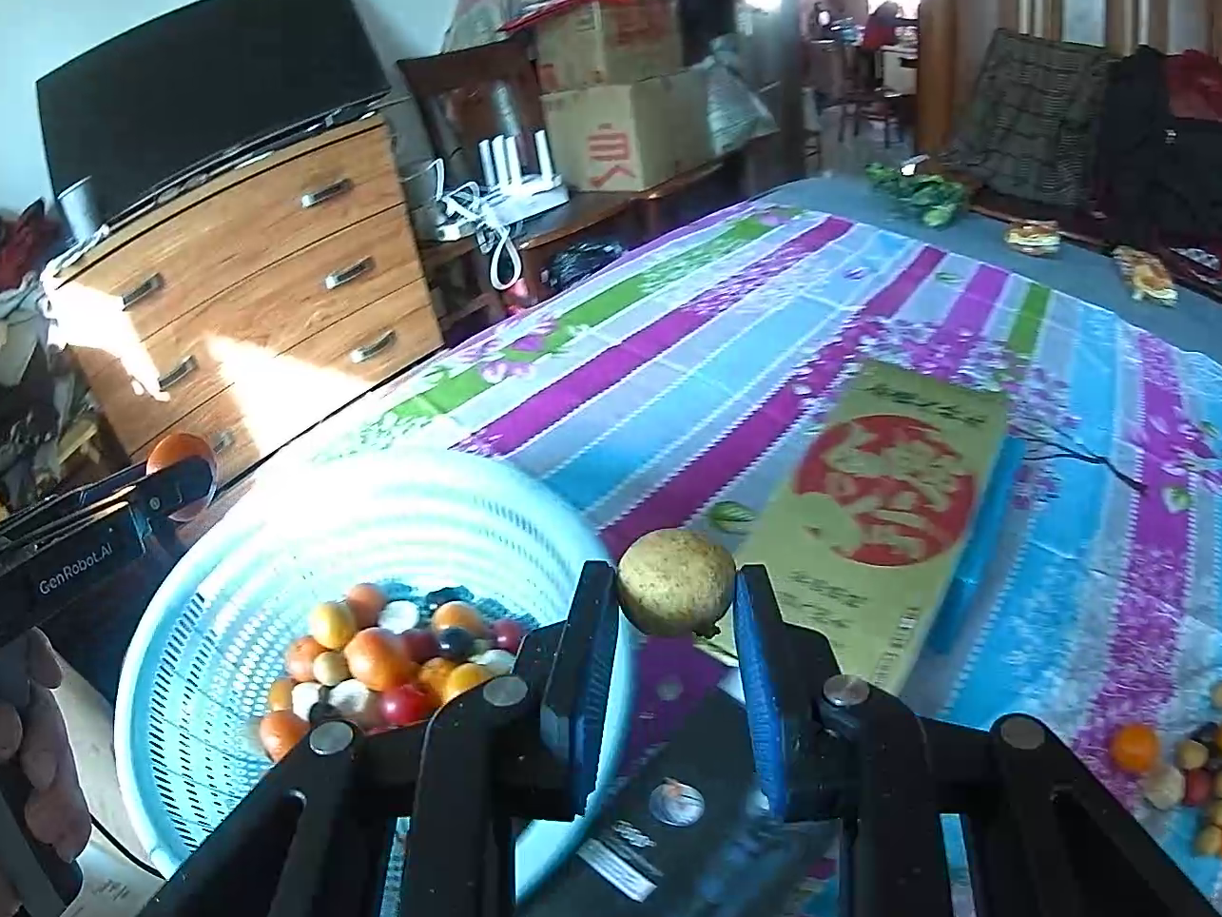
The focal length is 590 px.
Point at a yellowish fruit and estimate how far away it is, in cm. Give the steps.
Location: (675, 582)
Edge pixels: (676, 528), (676, 637)
Span in the image = 637 − 528 = 109 px
Real span ≈ 2.2 cm
Depth = focal length × real span ÷ span in the image = 590 × 2.2 ÷ 109 = 11.9 cm
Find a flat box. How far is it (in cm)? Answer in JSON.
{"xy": [878, 504], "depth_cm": 33.6}
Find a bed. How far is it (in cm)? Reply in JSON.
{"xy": [1154, 561], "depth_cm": 39.9}
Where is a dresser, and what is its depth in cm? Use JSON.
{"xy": [260, 257], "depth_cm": 88.1}
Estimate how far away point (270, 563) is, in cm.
36.3
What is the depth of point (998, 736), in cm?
6.3
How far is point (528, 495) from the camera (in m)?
0.363
